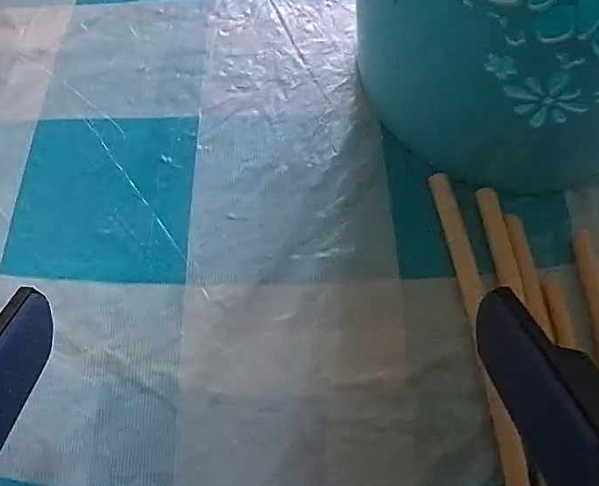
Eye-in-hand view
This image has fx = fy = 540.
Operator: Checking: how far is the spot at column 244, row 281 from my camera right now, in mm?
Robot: 141 mm
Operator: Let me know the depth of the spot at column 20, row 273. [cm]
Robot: 13.9 cm
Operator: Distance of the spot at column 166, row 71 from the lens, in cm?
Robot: 17.1 cm
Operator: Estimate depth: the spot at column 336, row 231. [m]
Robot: 0.148 m
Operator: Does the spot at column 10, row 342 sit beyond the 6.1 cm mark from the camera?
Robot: yes
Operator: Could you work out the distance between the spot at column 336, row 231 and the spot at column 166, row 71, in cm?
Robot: 8.0 cm
